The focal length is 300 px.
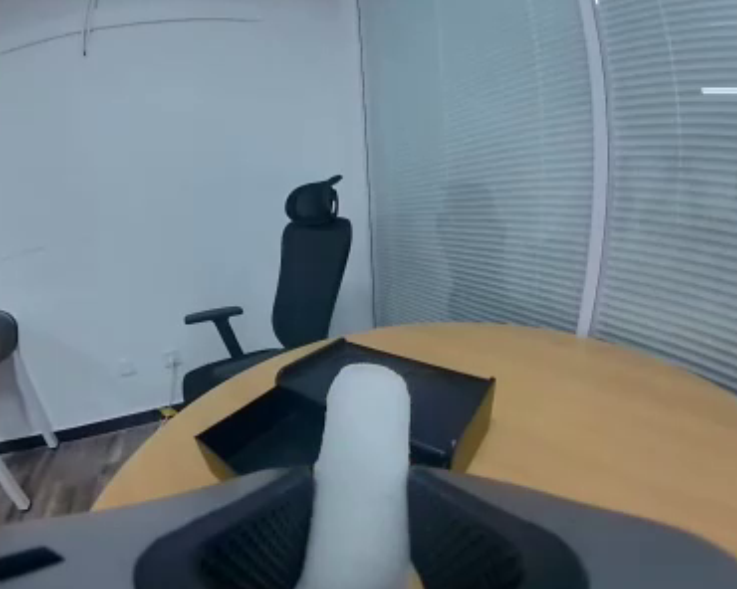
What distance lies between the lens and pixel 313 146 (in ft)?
4.801

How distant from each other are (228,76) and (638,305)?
5.869 ft

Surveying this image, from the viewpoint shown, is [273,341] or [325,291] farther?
[273,341]

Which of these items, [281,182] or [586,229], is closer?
[586,229]

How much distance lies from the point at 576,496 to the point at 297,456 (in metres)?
0.301

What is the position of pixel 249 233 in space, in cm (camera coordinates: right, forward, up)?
(-59.1, 144.7, 31.1)

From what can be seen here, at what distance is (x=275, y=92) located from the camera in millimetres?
1334

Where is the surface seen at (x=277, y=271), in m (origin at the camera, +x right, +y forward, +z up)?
(-0.474, 1.545, 0.124)

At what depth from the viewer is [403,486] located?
9.7 centimetres

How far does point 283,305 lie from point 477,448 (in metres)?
1.048

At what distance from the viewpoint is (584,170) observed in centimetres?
58.8

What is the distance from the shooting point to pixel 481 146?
84.1cm

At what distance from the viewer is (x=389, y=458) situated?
99mm

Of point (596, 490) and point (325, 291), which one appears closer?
point (596, 490)

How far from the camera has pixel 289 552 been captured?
0.256ft

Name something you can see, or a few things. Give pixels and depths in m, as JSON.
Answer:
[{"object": "black office chair", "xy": [303, 285], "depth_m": 1.105}, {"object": "small white cylinder", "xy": [357, 476], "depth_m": 0.095}]

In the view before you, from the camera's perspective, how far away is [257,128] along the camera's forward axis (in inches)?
52.85

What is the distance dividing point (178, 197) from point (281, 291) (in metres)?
0.699
